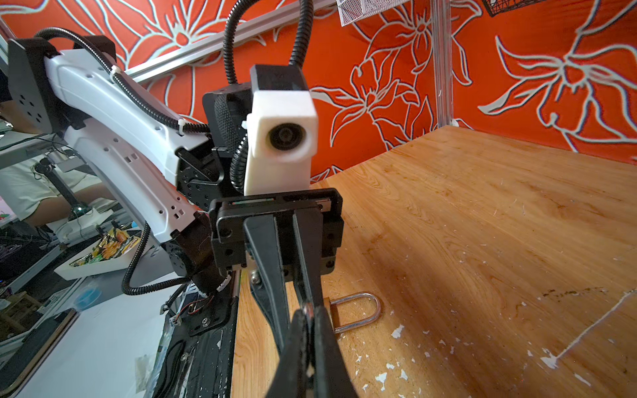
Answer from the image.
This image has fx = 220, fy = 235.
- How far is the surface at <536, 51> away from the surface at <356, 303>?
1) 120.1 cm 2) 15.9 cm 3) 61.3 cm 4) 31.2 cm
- 3)
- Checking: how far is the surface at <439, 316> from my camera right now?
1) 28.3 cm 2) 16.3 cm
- 1)
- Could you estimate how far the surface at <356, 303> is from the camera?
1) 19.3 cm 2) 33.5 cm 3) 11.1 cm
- 2)
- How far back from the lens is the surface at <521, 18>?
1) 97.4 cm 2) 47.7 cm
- 2)
